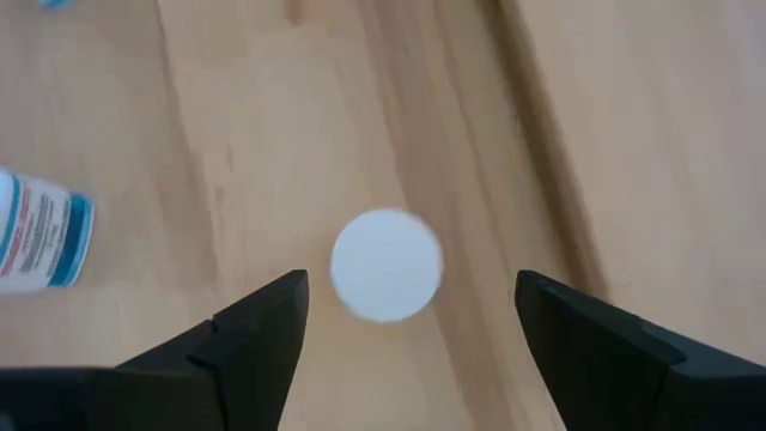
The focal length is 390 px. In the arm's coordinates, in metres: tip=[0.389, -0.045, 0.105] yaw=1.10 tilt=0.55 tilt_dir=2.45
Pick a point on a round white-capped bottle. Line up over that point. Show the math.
Round white-capped bottle: pixel (385, 263)
Spot straight below the gripper: (393, 286)
Gap right in the picture ≈ -0.003 m
Gap up in the picture ≈ 0.008 m
Picture right, in the arm's axes = (cos(yaw), sin(yaw)) = (cos(1.10), sin(1.10)) = (0.454, 0.891)
Picture up, in the arm's axes = (-sin(yaw), cos(yaw)) = (-0.891, 0.454)
Move = gap right × picture right + gap up × picture up = -0.003 × (0.454, 0.891) + 0.008 × (-0.891, 0.454) = (-0.008, 0.001) m
Target = tip + move = (0.389, -0.045) + (-0.008, 0.001) = (0.381, -0.044) m
Length of the move = √((-0.008)² + 0.001²) = 0.008 m
Lined up before the move (within 0.02 m)? 0.008 < 0.02, so yes
